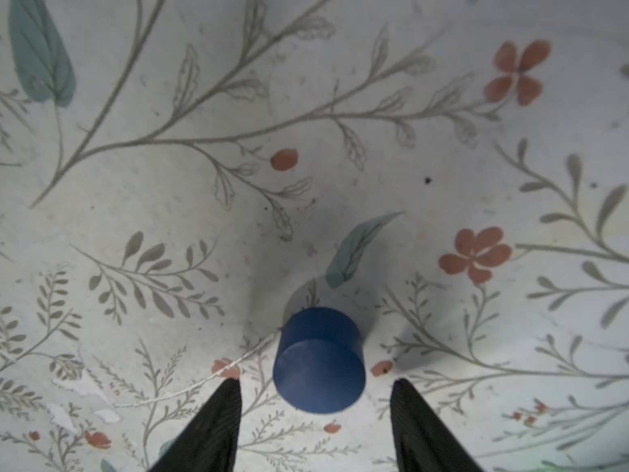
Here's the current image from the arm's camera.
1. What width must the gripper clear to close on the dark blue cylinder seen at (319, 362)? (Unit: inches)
1.1
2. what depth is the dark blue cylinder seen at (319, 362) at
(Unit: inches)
3.3
